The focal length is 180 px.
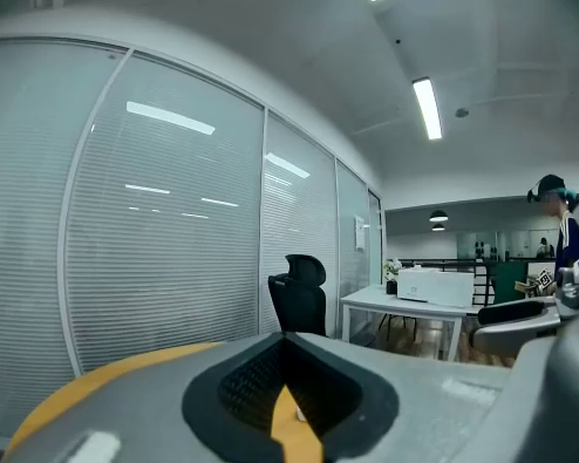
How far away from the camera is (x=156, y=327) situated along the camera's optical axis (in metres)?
0.651

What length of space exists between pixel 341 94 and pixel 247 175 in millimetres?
2147

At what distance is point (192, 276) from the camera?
82.6 centimetres

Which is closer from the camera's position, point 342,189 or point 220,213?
point 220,213

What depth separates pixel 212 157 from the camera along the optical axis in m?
0.968

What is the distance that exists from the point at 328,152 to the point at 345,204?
636 mm

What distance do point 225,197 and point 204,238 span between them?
10.91 inches

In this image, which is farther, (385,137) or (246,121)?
(385,137)

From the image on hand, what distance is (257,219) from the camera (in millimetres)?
1158

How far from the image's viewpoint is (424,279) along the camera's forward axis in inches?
45.84

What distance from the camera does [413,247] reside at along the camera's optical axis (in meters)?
5.259

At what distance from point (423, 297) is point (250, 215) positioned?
143.7 centimetres

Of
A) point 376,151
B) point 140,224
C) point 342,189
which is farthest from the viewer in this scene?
point 376,151

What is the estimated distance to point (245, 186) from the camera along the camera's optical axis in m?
1.116

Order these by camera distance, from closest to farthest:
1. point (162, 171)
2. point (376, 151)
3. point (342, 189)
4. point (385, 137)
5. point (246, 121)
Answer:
point (162, 171), point (246, 121), point (342, 189), point (385, 137), point (376, 151)

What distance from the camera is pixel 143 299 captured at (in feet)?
2.092

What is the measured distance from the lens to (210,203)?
3.077 ft

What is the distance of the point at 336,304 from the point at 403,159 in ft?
10.090

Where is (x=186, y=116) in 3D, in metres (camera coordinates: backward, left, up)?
(-0.859, 0.589, 0.689)

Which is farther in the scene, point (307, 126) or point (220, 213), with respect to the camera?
point (307, 126)

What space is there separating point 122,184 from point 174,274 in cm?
50.4

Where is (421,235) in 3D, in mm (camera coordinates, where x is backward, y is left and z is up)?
(-5113, -4327, -50)

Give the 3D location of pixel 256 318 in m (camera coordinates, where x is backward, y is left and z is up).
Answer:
(-1.069, 0.218, -0.571)
